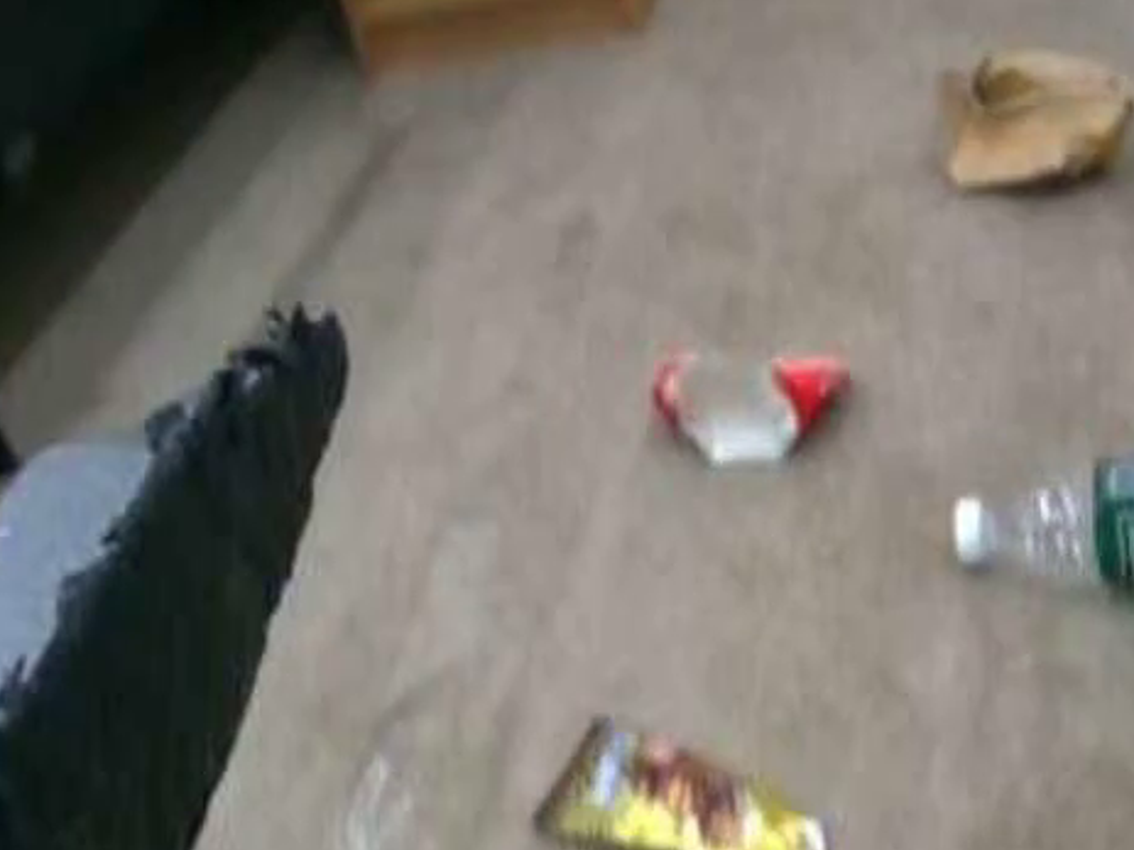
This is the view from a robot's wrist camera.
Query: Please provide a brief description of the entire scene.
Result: Several discarded-looking items, including a clear plastic bottle, a crumpled brown item and colourful packaging, lie scattered on a greyish-brown surface. A dark, ragged-edged object extends in from the left, and part of a wooden object is visible at the top. The image is noticeably blurred.
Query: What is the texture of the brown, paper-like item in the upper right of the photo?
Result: Crumpled and creased.
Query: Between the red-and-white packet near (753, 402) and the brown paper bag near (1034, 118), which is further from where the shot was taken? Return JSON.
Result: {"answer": "brown paper bag"}
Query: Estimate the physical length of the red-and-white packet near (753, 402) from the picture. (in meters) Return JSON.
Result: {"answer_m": 0.143}
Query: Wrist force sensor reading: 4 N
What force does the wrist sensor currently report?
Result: The wrist sensor reports a force of 4 N.
